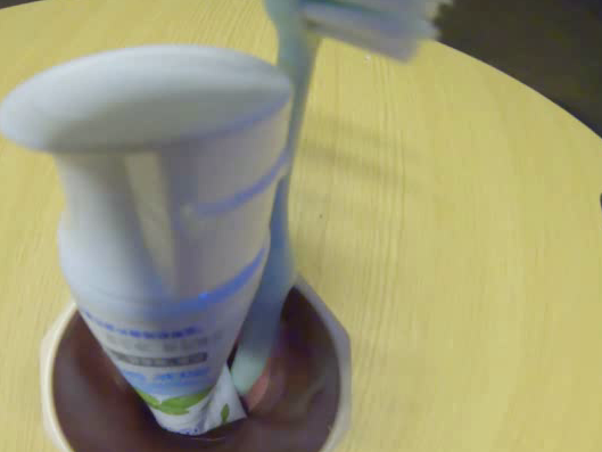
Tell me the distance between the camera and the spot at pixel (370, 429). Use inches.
6.6 in
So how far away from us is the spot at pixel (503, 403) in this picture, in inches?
7.6 in
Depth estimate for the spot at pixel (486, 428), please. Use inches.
7.2 in
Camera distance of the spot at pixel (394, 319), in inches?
7.6 in
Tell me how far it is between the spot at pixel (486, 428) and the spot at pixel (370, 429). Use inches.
3.6 in
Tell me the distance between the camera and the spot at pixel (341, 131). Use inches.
9.1 in
